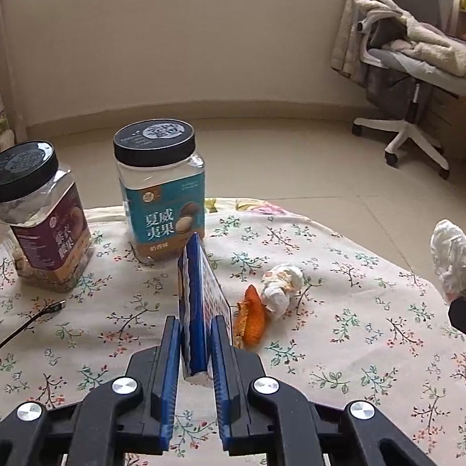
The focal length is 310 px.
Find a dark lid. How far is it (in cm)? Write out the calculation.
Pixel: (150, 144)
Opposite edges: (113, 145), (195, 141)
Size in the image = √((195 - 113)² + (145 - 141)²) = 82 px
True size ≈ 8.7 cm
Depth = focal length × true size / size in the image = 310 × 8.7 / 82 = 32.9 cm
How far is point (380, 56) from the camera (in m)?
1.000
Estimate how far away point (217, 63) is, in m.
1.298
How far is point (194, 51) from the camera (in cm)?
124.6
